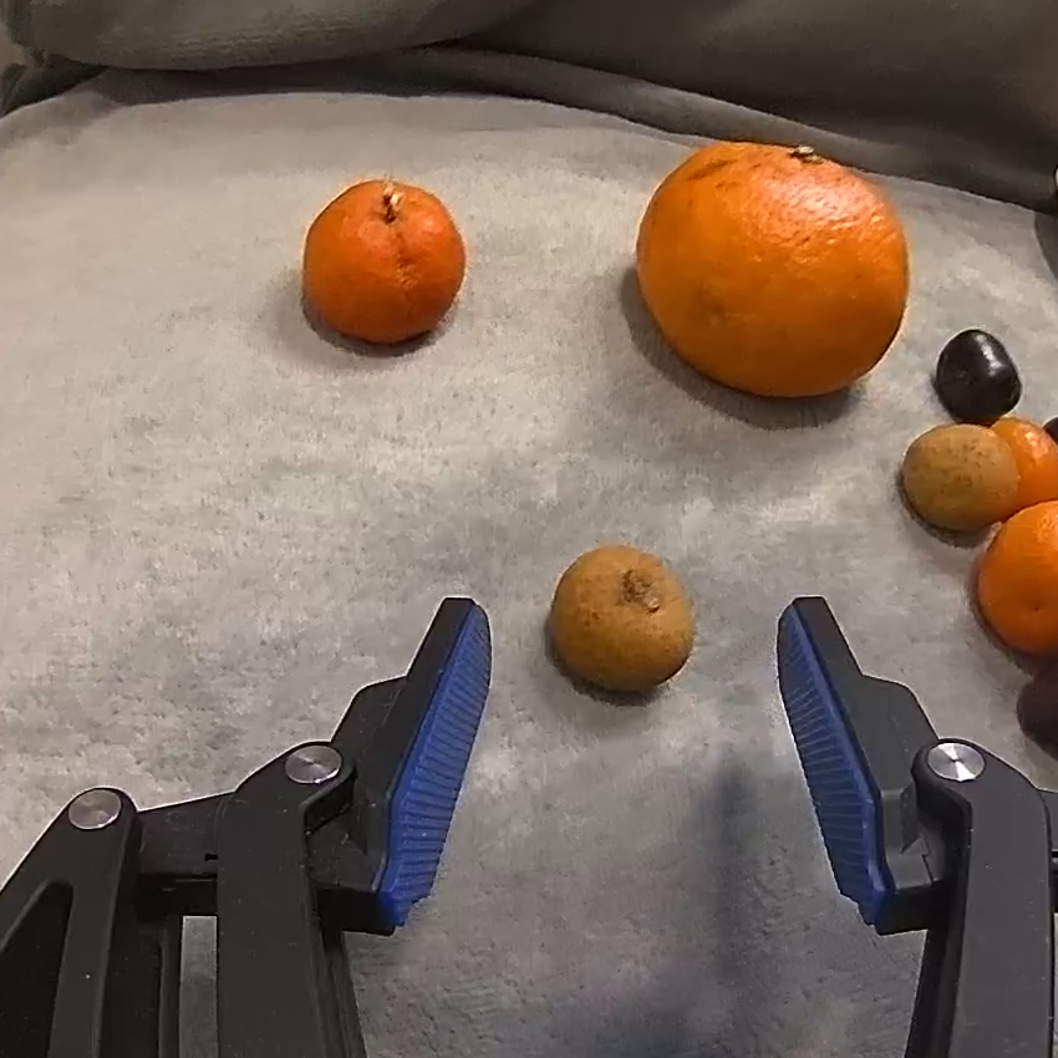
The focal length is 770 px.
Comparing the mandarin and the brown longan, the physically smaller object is the brown longan.
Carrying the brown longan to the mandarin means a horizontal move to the left in the frame.
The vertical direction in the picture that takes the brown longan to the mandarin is up.
